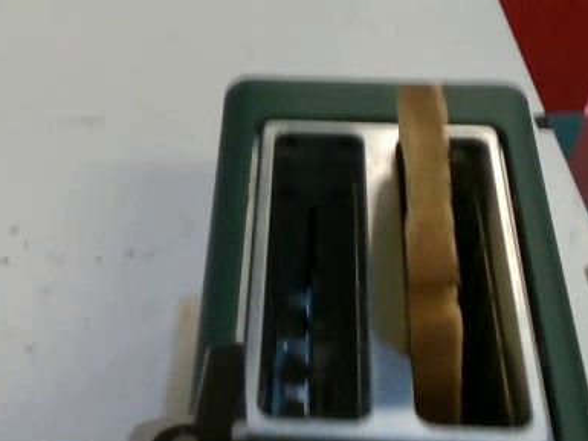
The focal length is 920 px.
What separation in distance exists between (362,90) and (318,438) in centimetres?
16.4

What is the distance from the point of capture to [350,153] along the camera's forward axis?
37.8cm

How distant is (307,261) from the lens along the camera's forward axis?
423 millimetres

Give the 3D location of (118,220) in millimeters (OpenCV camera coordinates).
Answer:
(-107, 0, 559)

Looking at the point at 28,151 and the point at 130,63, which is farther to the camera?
the point at 130,63

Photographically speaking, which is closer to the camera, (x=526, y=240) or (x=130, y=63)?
(x=526, y=240)

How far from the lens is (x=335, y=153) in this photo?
1.242ft

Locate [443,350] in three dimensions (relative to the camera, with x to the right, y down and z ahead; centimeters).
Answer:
(4.8, 4.1, 29.5)

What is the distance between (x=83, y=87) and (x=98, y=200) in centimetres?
11.0

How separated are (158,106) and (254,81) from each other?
0.823ft

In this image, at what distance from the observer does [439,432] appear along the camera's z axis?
27.9 cm

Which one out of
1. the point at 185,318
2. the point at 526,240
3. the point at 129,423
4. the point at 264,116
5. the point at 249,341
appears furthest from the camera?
the point at 185,318

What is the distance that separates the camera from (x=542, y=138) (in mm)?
609

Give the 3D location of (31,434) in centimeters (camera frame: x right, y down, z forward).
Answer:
(-13.2, 10.7, 46.5)

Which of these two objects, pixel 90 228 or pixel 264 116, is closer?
pixel 264 116

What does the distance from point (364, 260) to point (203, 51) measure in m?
0.379

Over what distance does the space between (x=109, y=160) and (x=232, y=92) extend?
22.4 centimetres

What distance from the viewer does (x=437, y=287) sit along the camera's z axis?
0.943 ft

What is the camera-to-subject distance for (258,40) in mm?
679

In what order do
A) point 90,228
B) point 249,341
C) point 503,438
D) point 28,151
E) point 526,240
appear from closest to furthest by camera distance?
point 503,438, point 249,341, point 526,240, point 90,228, point 28,151

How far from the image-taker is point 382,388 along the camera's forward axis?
0.951ft

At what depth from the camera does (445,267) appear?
0.279 m
